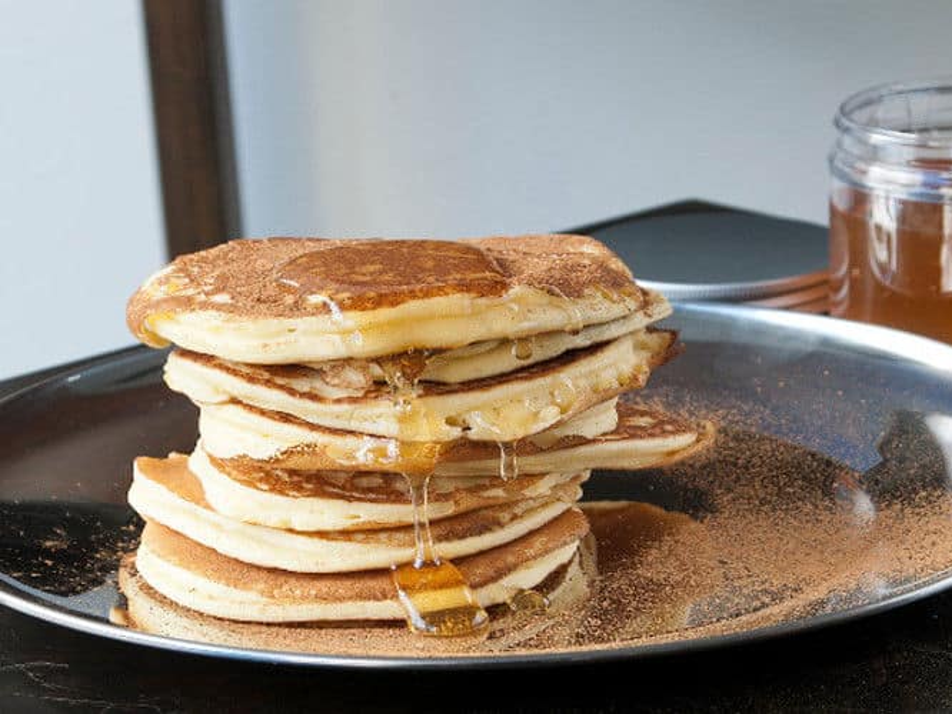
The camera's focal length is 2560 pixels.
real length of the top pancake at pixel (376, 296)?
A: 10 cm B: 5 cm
A
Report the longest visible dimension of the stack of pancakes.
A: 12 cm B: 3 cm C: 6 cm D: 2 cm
A
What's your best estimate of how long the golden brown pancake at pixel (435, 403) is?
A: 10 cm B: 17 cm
A
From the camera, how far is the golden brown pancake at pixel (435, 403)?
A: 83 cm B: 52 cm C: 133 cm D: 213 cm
B
